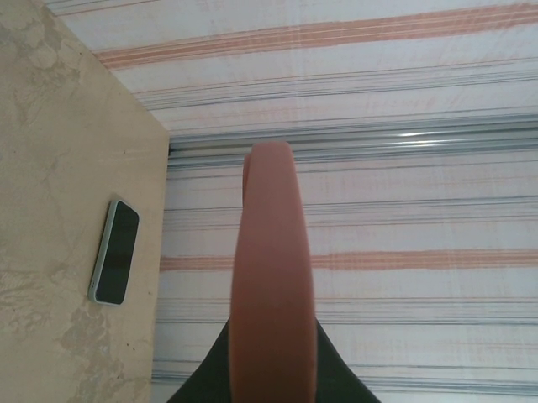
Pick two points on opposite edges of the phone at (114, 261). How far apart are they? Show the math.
True size ≈ 14.9 cm
Edges: (104, 303), (128, 205)
Size in the image = √((128 - 104)² + (303 - 205)²) = 101 px
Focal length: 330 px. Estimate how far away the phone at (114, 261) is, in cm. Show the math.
Distance from the camera = focal length · true size / size in the image = 330 · 14.9 / 101 = 48.7 cm
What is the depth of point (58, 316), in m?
0.380
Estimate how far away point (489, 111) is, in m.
0.615
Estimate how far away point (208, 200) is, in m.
0.731
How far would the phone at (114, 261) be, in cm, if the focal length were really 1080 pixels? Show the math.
Distance from the camera = focal length · true size / size in the image = 1080 · 14.9 / 101 = 159.3 cm
